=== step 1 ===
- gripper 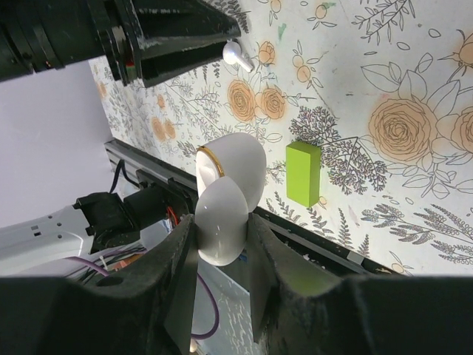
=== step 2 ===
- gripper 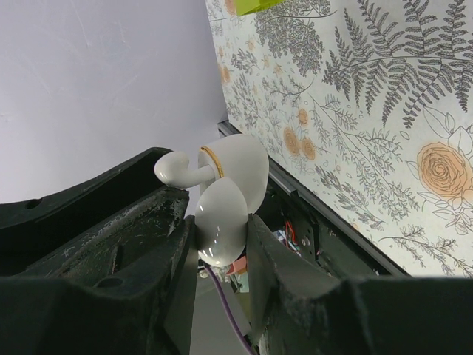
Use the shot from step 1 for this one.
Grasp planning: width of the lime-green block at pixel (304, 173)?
1.1 inches

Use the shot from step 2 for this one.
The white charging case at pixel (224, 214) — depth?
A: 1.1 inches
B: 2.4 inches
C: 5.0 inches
C: 5.0 inches

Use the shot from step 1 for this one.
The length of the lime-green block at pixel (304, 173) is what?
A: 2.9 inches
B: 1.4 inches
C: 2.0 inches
C: 2.0 inches

